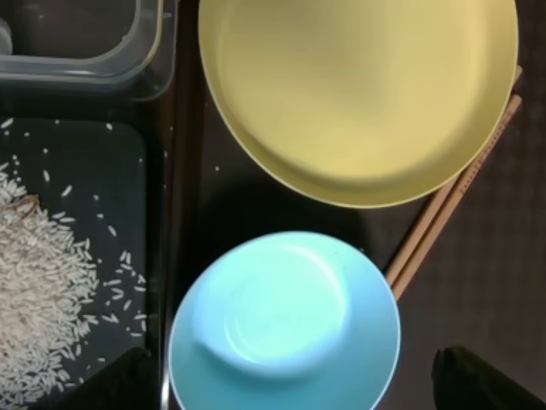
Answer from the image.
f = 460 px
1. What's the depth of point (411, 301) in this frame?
293 mm
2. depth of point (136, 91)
244 mm
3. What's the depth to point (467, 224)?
295 mm
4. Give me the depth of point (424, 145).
277 mm
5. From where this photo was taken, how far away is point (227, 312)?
267 mm
